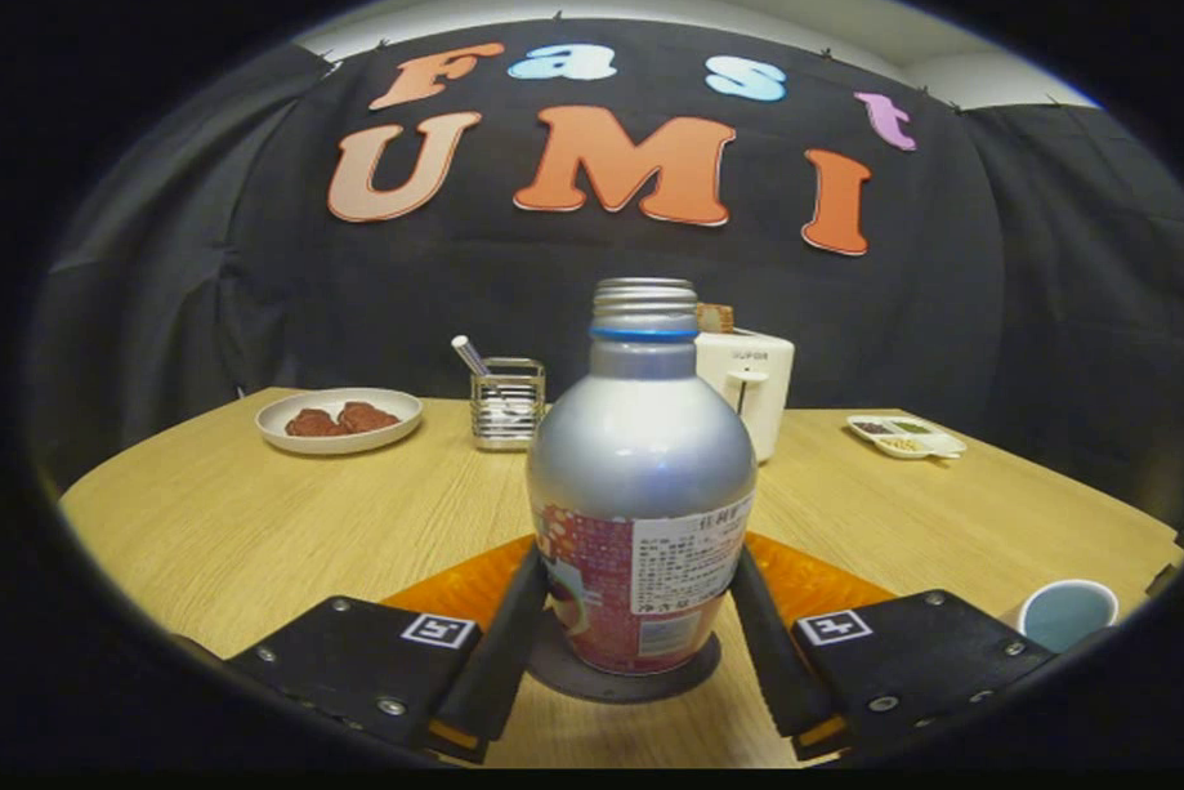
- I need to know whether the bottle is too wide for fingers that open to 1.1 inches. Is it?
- Yes.
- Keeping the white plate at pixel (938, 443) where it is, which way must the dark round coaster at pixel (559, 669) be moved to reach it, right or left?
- Right.
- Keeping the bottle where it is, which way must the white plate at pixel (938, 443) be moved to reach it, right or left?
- Left.
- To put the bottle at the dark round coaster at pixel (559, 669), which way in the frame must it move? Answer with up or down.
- Down.
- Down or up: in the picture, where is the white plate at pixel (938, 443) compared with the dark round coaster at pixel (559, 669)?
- Up.
